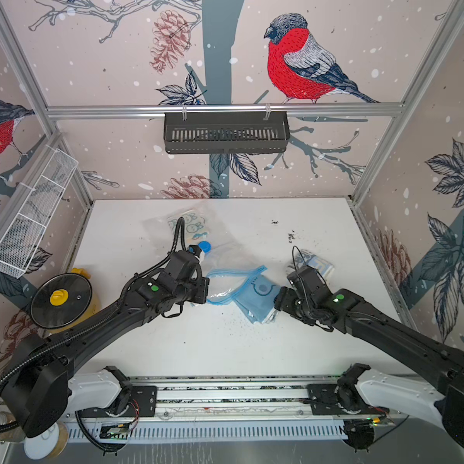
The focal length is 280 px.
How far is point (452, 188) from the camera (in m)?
0.734
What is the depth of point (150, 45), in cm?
82.4
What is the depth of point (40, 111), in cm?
92.1
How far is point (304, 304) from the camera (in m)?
0.695
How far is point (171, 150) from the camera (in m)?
0.924
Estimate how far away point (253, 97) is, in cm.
93.8
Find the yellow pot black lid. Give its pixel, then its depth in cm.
(61, 299), 79.1 cm
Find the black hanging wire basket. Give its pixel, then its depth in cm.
(185, 132), 95.4 cm
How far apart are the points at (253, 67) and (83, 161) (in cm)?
70.8
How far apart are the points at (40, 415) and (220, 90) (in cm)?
92.9
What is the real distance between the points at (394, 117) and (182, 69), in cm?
73.3
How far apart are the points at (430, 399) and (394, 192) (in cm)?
71.4
